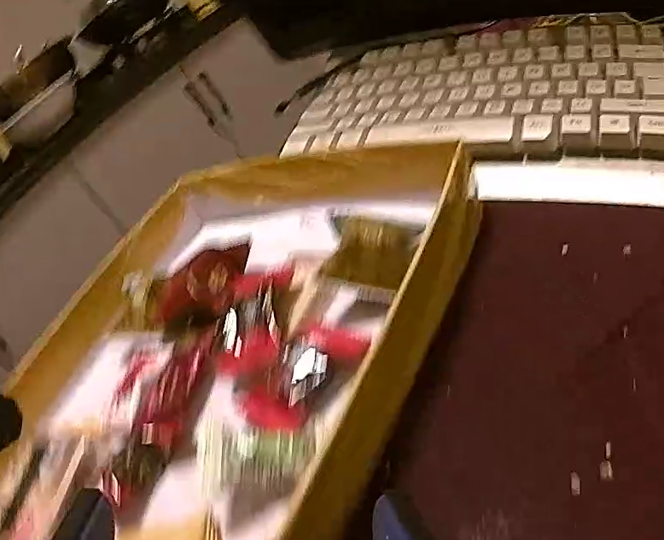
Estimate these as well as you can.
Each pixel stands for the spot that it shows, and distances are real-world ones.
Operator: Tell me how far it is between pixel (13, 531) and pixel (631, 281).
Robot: 32.1 cm
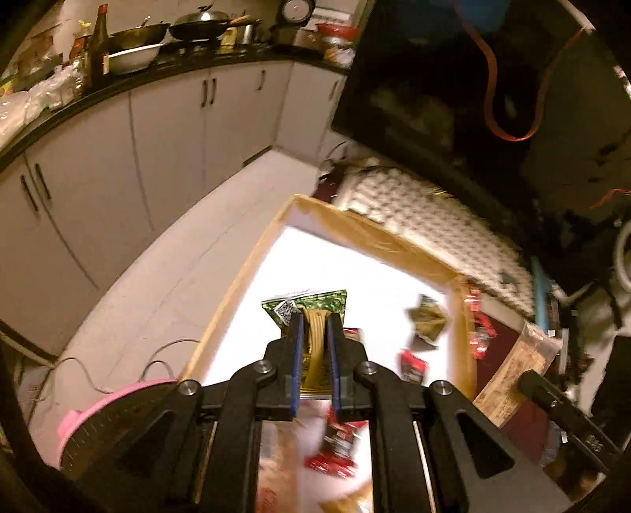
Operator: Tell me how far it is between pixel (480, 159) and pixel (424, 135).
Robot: 9.8 cm
